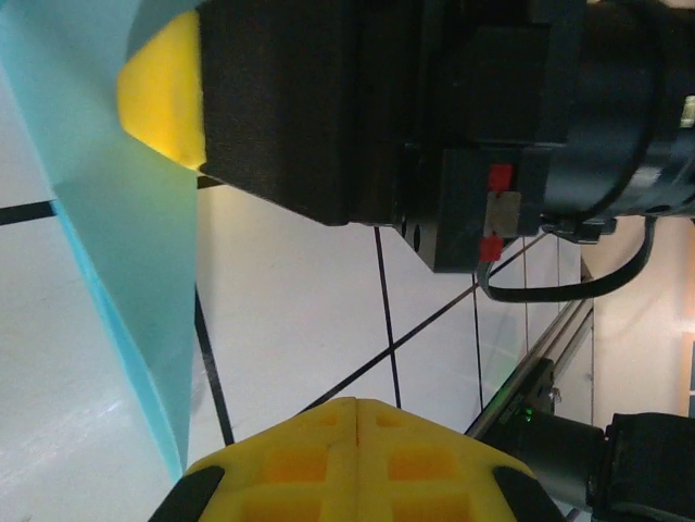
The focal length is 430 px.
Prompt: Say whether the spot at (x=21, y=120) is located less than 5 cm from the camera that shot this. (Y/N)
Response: N

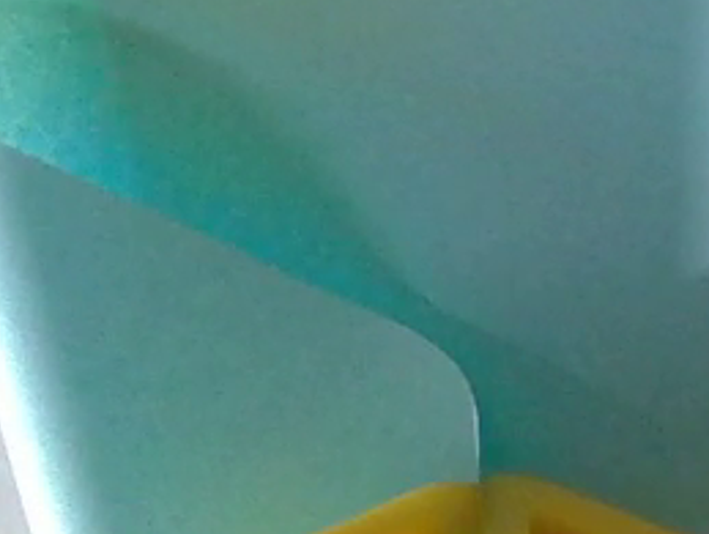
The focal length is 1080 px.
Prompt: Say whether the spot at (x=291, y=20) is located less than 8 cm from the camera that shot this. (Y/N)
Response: N

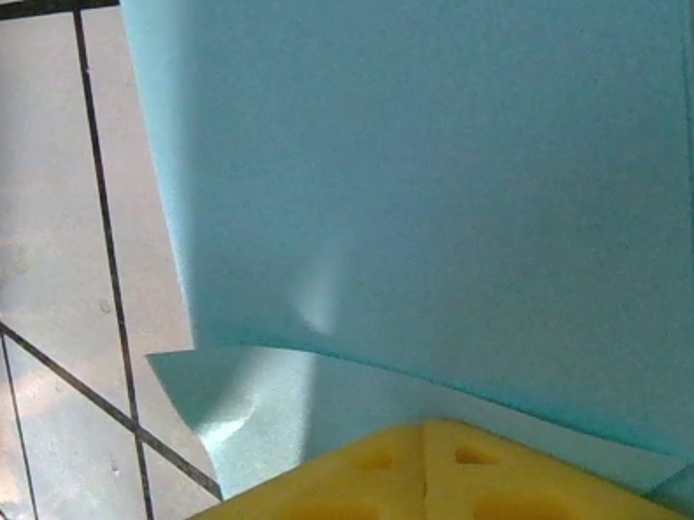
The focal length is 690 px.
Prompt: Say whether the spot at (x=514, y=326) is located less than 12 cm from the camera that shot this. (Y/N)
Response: Y

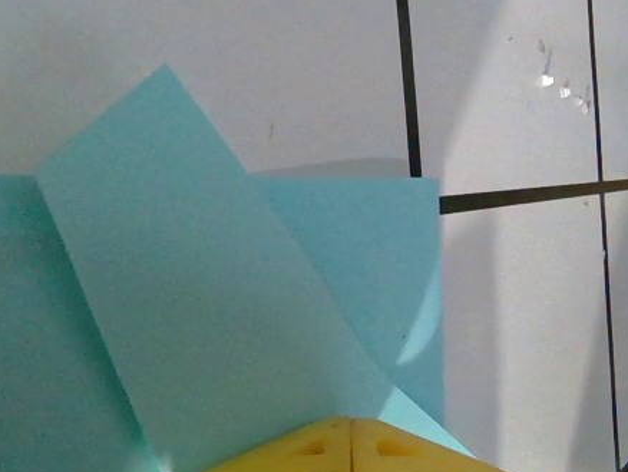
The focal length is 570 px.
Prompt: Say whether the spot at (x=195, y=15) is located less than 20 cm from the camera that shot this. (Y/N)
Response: Y

